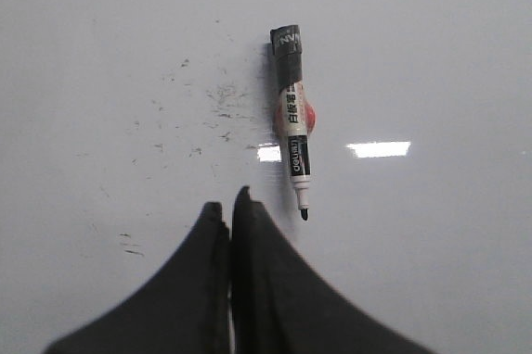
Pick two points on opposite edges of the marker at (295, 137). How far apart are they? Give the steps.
True span ≈ 13.1 cm
Edge pixels: (289, 25), (300, 210)
Span in pixels = √((300 - 289)² + (210 - 25)²) = 185 px
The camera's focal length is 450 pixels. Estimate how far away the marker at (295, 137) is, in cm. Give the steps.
Depth = focal length · true span / span in pixels = 450 · 13.1 / 185 = 31.9 cm
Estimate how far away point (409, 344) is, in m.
0.063
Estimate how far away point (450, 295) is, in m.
0.329
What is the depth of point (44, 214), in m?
0.332
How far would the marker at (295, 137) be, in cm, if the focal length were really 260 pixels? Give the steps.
Depth = focal length · true span / span in pixels = 260 · 13.1 / 185 = 18.4 cm
